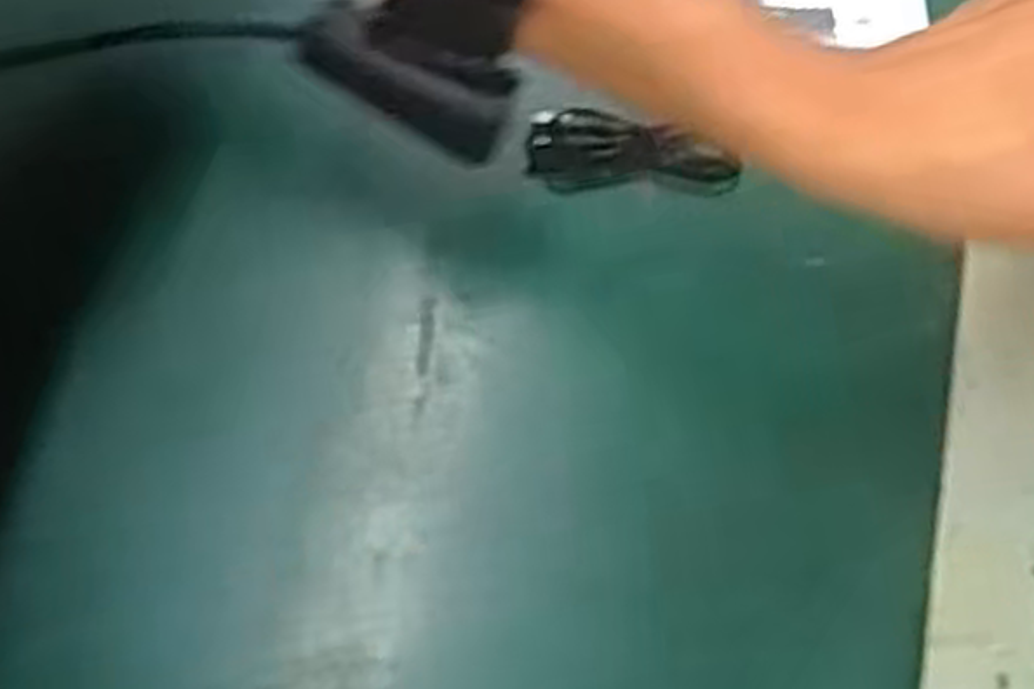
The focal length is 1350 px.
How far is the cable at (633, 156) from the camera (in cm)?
48.7
